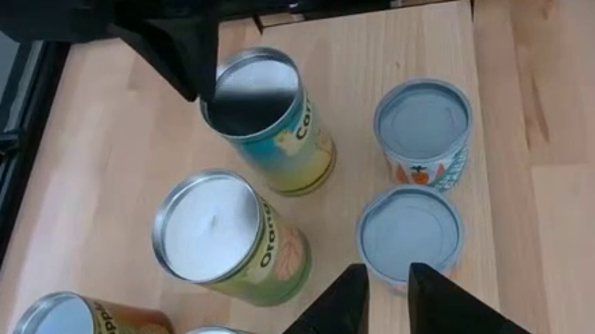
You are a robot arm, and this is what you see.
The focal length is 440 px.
Which side of the tomato can @ column 78, row 331 needs a block so the pale-blue-topped can @ column 258, row 111 can't slide sideways into it, left or right, from the camera's view? Return JSON.
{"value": "right"}
Swinging the camera right or left would put the tomato can @ column 78, row 331 farther from the centre of view. Which is it? Return JSON.
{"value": "right"}
